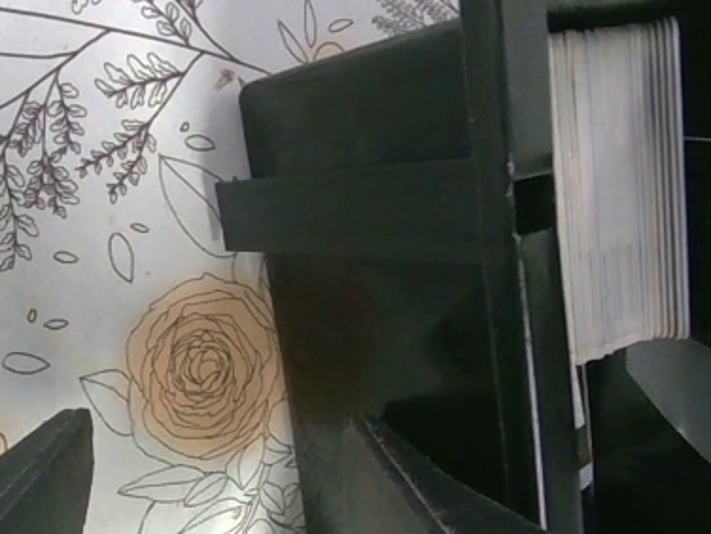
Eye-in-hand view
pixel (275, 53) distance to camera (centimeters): 17.5
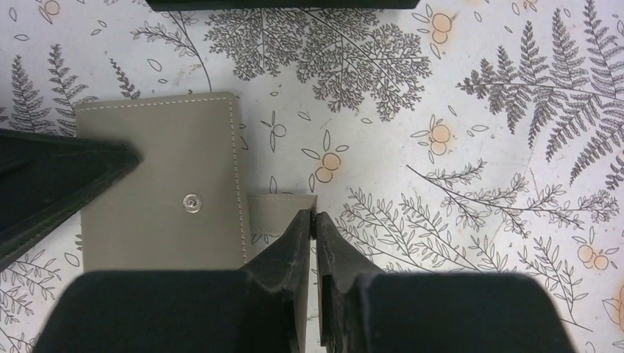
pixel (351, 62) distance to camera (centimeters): 16.8
